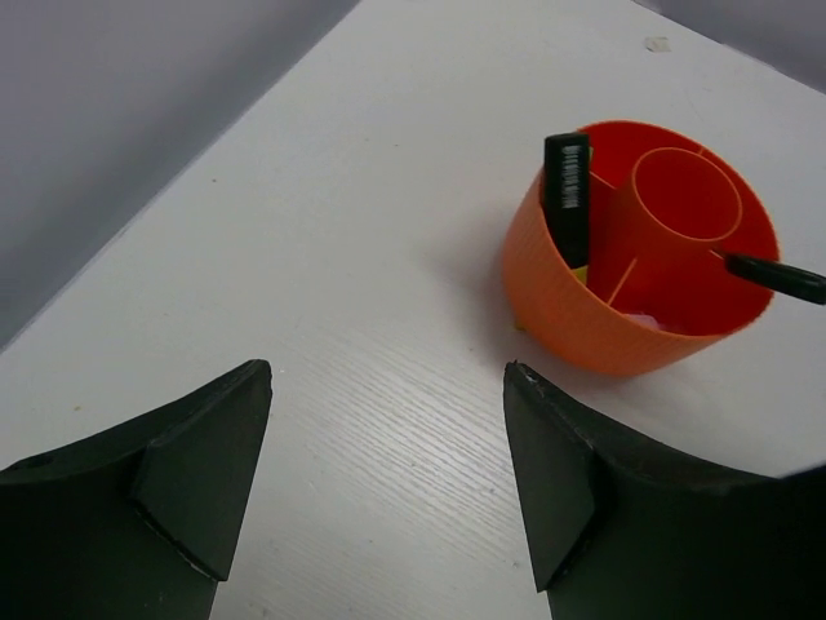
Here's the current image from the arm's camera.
If I wanted my jaws lined up with the round red-orange container seen at column 701, row 304, how far would I slide sideways?
Options: left 0.19 metres | right 0.19 metres
Answer:
right 0.19 metres
How much more must the gripper move forward for its fingers to be level with the round red-orange container seen at column 701, row 304?
Options: 0.20 metres | 0.33 metres | 0.12 metres
Answer:
0.12 metres
